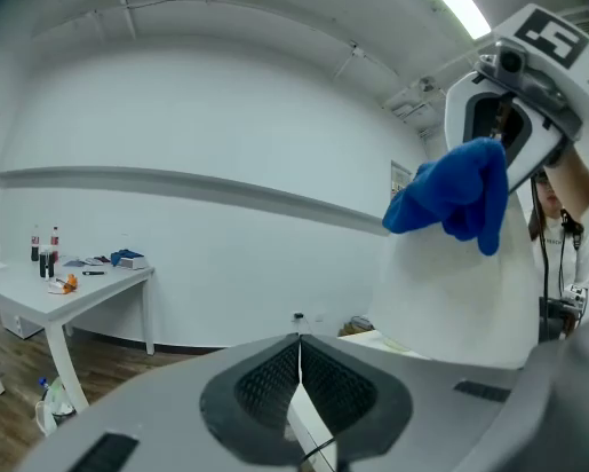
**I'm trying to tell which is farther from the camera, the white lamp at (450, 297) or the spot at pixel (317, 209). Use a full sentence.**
Of the white lamp at (450, 297) and the spot at pixel (317, 209), the more distant from the viewpoint is the spot at pixel (317, 209).

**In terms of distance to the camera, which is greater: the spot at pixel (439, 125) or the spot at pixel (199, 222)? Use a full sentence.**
Depth comparison of the spot at pixel (439, 125) and the spot at pixel (199, 222): the farther is the spot at pixel (439, 125).

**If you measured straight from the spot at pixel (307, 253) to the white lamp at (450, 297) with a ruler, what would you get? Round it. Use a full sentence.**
The white lamp at (450, 297) lies at a distance from the spot at pixel (307, 253) of about 1.5 metres.

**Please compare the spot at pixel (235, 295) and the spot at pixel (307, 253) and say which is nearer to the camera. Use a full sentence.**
When the spot at pixel (235, 295) and the spot at pixel (307, 253) are compared by distance to the camera, the closer is the spot at pixel (235, 295).

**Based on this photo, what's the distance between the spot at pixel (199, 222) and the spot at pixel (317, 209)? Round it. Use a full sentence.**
The segment joining the spot at pixel (199, 222) and the spot at pixel (317, 209) has a length of 1.0 metres.

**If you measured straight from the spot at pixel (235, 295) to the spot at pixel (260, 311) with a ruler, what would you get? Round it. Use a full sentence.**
The vector from the spot at pixel (235, 295) to the spot at pixel (260, 311) has a length of 0.3 metres.

